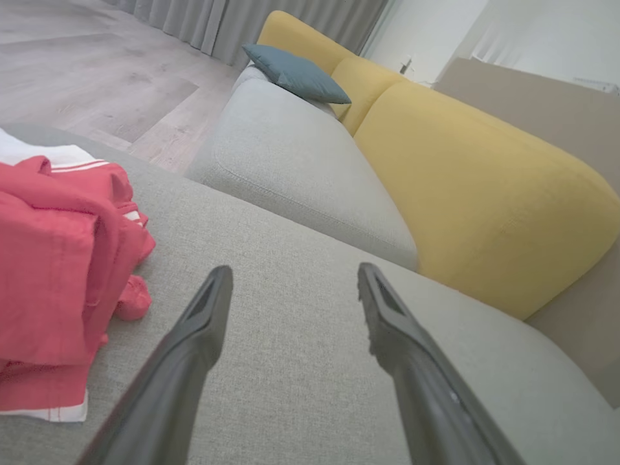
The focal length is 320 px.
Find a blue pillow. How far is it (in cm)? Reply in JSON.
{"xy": [297, 74], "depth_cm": 155.4}
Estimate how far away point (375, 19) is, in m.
3.096
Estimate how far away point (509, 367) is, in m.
0.431
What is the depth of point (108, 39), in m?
2.019
